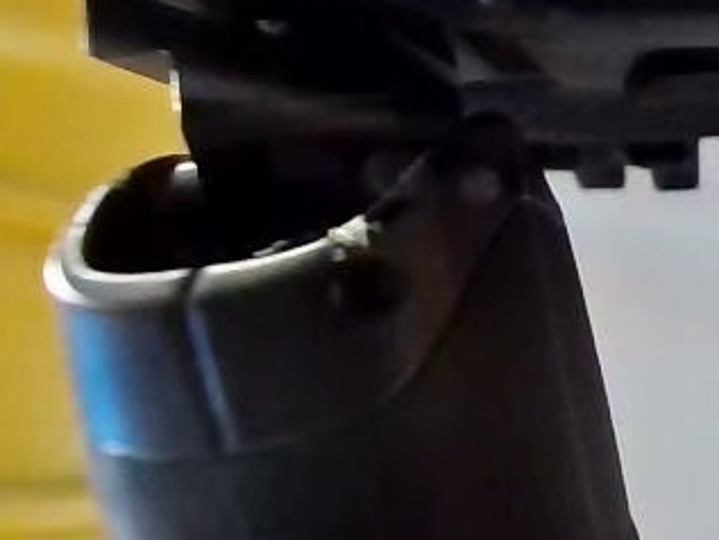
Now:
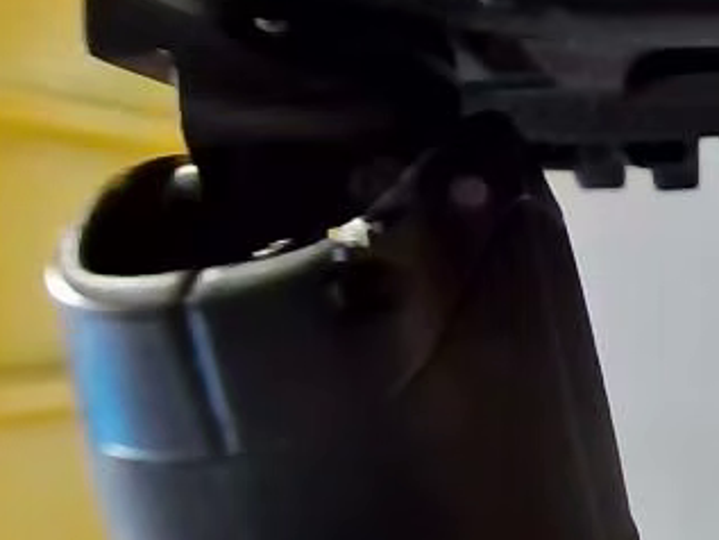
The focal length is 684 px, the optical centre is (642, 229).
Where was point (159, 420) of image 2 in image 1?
on the gripper
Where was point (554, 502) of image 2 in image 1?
on the gripper
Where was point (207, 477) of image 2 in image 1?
on the gripper
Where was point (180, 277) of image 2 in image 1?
on the gripper
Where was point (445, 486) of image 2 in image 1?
on the gripper
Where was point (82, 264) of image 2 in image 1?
on the gripper
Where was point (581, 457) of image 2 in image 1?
on the gripper
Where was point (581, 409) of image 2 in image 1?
on the gripper
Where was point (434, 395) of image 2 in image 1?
on the gripper
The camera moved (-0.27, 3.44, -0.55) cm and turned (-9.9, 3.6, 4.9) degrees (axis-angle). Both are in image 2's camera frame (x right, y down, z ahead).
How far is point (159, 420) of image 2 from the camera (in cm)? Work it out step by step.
In image 1: it moves with the camera, so can't triangulate
Depth by eye ≈ 5.4 cm
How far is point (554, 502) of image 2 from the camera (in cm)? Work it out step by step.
In image 1: it moves with the camera, so can't triangulate
Depth by eye ≈ 7.2 cm
